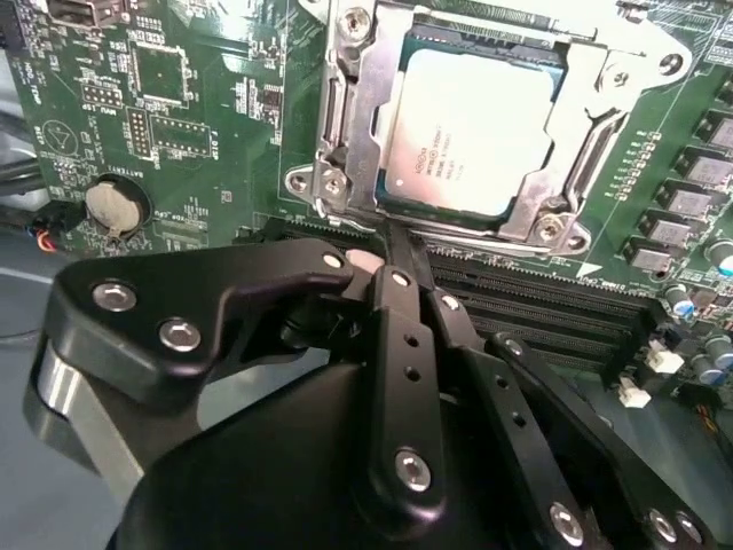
(1) Could you check which is nearer to the camera, the surface at (284, 141) or the surface at (458, 504)?
(A) the surface at (458, 504)
(B) the surface at (284, 141)
Solution: A
(2) Is the surface at (127, 47) in front of the surface at (553, 258), as seen from the camera?
(A) No
(B) Yes
Solution: B
(3) Between the surface at (38, 509) and the surface at (609, 324), which is at greater depth?
(A) the surface at (38, 509)
(B) the surface at (609, 324)
Solution: B
(4) Measure the straight-line distance from the surface at (127, 47) to the surface at (538, 268).
(A) 0.150m
(B) 0.104m
Solution: A
